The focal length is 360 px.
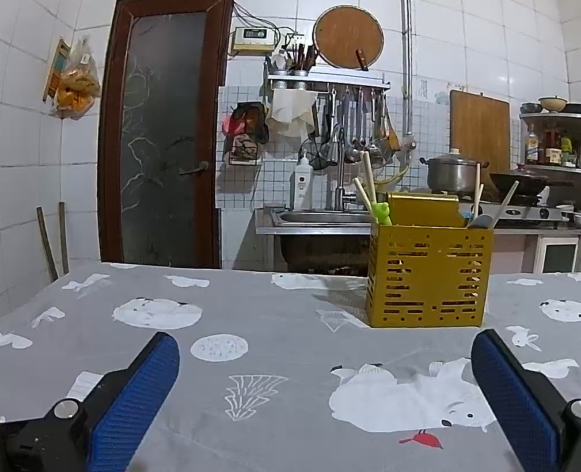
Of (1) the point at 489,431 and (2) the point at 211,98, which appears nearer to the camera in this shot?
(1) the point at 489,431

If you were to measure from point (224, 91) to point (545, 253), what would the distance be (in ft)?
5.519

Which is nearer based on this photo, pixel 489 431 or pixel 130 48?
pixel 489 431

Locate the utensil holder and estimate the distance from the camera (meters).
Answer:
[429, 276], 0.406 meters

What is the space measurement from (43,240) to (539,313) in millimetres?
1833

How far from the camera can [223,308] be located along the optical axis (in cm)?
46.6

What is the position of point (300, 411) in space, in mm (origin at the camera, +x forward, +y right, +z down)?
(258, 5, 139)

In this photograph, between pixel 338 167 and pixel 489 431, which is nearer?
pixel 489 431

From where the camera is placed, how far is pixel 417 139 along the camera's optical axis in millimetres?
1727

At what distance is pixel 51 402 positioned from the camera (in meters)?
0.225

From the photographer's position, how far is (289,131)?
1.532 metres

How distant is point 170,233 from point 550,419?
178.6 centimetres

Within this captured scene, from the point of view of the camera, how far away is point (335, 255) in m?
1.265

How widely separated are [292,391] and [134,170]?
1.630m

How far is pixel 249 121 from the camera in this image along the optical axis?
156.2cm

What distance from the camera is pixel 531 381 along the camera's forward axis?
69 millimetres

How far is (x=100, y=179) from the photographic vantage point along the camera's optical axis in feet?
5.299

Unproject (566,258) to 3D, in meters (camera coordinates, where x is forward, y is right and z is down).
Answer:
(1.318, 1.303, 0.108)
